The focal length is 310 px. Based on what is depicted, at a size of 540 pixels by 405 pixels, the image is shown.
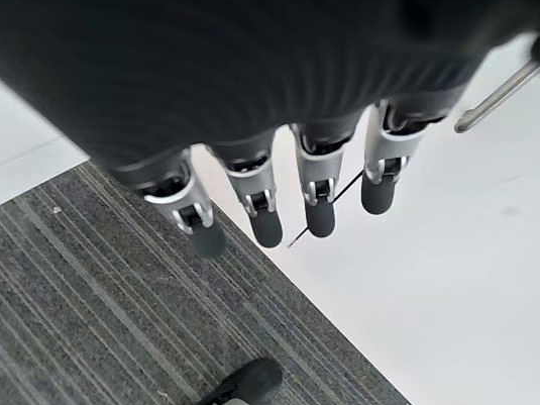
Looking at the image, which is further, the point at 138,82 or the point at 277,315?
the point at 277,315

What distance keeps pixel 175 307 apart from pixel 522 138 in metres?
0.58

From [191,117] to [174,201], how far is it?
60 mm

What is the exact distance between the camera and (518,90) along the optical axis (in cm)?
27.2

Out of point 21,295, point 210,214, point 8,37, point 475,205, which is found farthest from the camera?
point 21,295

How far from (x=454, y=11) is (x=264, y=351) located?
2.096 ft

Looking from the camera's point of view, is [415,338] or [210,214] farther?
[415,338]

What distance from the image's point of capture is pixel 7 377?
514mm

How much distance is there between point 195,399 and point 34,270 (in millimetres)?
351

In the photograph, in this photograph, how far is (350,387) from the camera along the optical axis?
0.62 meters

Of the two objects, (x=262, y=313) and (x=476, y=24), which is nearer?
(x=476, y=24)

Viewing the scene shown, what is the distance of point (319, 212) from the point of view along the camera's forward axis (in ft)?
0.60

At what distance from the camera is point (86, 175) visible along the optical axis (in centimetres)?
63.8

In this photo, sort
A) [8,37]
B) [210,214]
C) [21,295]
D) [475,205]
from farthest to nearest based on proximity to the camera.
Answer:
[21,295], [475,205], [210,214], [8,37]

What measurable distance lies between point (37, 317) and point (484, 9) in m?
0.69

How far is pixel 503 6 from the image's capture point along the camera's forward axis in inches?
2.33

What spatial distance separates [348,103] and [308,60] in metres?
0.02

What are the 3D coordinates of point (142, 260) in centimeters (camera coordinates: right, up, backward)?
(-23.9, -11.0, -62.1)

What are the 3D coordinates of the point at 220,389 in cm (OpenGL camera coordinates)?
(-8.3, -31.9, -54.4)

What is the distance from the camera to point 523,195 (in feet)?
1.04

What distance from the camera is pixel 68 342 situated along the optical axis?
1.794 ft

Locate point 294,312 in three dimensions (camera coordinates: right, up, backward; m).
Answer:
(0.051, -0.231, -0.657)

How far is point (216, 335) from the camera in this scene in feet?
1.97
